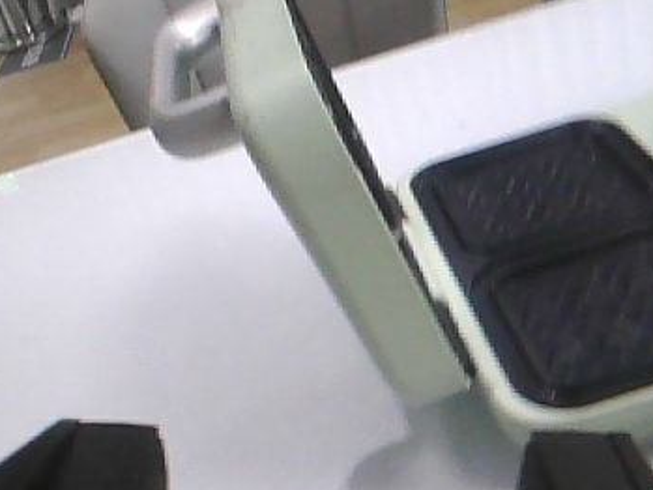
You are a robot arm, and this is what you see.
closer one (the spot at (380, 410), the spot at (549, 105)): the spot at (380, 410)
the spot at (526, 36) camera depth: 0.842 m
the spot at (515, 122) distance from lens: 0.712 m
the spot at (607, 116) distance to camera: 0.565 m
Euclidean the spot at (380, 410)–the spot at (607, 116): 0.231 m
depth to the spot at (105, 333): 0.637 m
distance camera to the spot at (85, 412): 0.574 m
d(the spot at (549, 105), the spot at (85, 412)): 0.414 m
